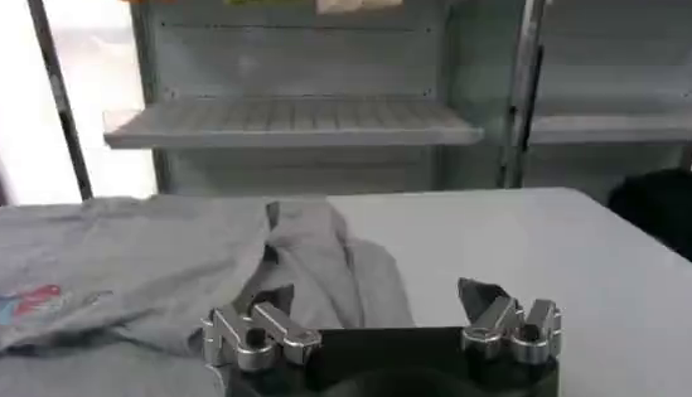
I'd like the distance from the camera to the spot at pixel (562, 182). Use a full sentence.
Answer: Seen from the camera, the spot at pixel (562, 182) lies at a depth of 1508 mm.
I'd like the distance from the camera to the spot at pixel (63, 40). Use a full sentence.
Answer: Seen from the camera, the spot at pixel (63, 40) lies at a depth of 1442 mm.
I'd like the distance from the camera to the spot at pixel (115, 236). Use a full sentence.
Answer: Seen from the camera, the spot at pixel (115, 236) lies at a depth of 417 mm.
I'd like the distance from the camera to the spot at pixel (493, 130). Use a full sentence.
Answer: Seen from the camera, the spot at pixel (493, 130) lies at a depth of 1020 mm.
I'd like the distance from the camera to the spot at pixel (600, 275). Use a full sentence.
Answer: Seen from the camera, the spot at pixel (600, 275) lies at a depth of 351 mm.
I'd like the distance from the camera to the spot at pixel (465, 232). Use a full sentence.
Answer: Seen from the camera, the spot at pixel (465, 232) lies at a depth of 423 mm.
